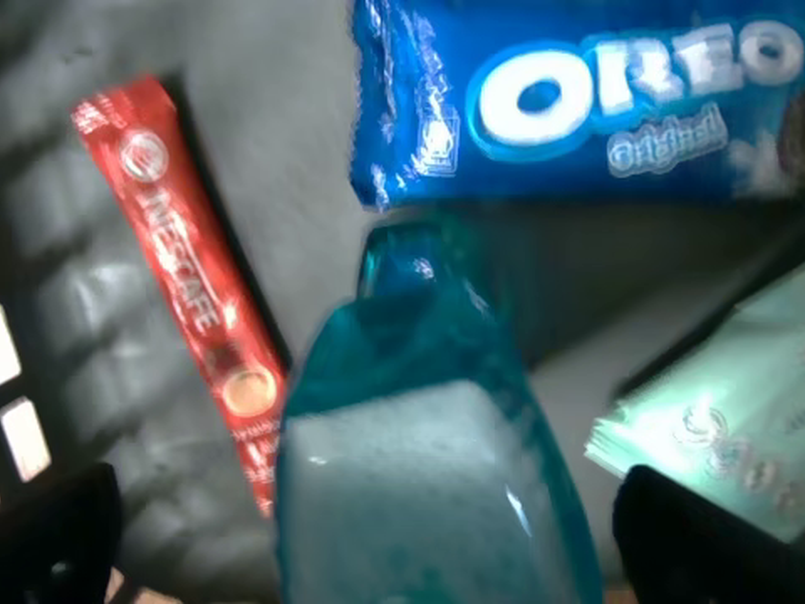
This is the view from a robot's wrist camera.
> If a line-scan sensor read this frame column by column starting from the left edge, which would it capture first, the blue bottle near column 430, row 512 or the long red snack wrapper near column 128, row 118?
The long red snack wrapper.
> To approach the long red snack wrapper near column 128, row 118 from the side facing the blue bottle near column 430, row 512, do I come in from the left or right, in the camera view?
Right.
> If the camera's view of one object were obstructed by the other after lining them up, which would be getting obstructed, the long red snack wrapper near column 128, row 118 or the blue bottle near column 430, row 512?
The long red snack wrapper.
